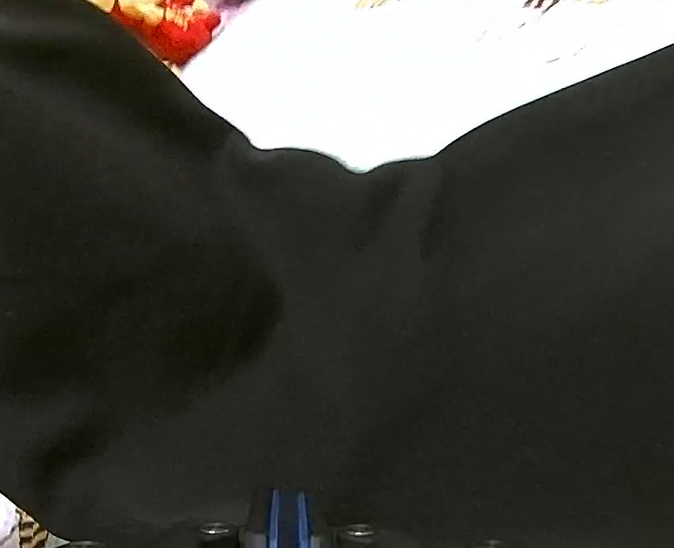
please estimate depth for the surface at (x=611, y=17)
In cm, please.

31.1 cm

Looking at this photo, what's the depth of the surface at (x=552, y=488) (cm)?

12.2 cm

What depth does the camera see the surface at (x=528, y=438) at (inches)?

5.2 in

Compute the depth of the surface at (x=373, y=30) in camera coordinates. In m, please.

0.550 m

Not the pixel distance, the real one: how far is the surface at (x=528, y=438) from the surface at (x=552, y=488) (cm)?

1.4 cm

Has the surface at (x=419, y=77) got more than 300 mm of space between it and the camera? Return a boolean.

True

